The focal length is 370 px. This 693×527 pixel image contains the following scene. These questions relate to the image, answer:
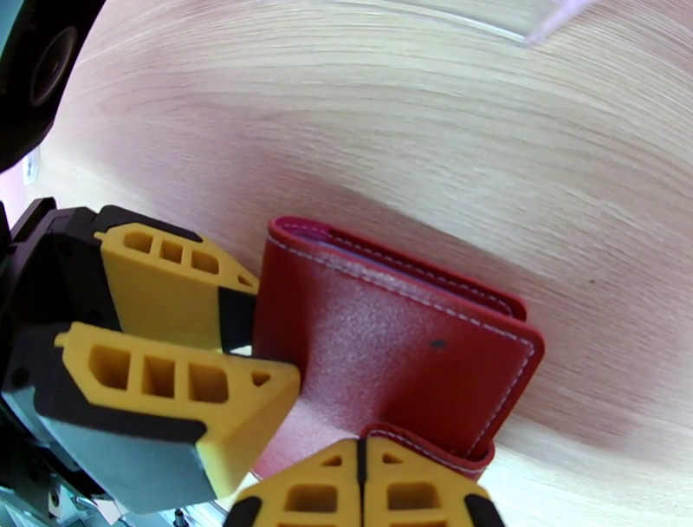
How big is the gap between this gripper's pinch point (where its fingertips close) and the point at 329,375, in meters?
0.024

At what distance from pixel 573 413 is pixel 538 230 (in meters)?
0.052

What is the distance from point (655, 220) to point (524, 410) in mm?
62

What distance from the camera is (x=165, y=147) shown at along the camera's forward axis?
132 millimetres

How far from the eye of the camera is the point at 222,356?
0.272 feet

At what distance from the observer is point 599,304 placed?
74 mm

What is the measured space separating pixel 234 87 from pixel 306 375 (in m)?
0.098

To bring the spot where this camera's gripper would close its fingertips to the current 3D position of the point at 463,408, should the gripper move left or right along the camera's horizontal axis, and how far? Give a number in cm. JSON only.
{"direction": "right", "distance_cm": 2.3}

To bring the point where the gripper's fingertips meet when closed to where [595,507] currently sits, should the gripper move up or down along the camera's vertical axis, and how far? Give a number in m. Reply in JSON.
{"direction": "down", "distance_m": 0.032}

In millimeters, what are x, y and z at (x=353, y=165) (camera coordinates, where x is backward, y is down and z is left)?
(-96, -29, 1)

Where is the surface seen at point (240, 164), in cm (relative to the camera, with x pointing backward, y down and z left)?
(-11.5, -3.6, 4.0)

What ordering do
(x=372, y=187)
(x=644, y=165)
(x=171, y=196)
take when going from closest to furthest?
(x=644, y=165) < (x=372, y=187) < (x=171, y=196)

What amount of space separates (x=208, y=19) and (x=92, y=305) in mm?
116

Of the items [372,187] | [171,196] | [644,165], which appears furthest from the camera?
[171,196]

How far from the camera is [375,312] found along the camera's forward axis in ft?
0.283

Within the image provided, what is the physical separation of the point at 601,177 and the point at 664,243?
24 millimetres

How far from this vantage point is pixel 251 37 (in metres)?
0.101

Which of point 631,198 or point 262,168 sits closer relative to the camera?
point 631,198

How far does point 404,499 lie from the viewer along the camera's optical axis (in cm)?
7.0

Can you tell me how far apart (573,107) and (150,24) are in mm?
188

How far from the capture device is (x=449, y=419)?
0.278 feet

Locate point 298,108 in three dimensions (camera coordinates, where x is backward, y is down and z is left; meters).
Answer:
(-0.100, -0.049, 0.018)

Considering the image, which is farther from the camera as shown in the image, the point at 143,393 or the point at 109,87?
the point at 109,87

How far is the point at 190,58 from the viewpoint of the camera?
0.381 feet

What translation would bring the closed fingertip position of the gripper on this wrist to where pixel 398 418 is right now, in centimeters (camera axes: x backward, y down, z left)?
(-0.1, -1.0, -0.8)

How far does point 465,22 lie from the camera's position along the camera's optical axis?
0.072 meters

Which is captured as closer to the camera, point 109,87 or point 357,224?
point 357,224
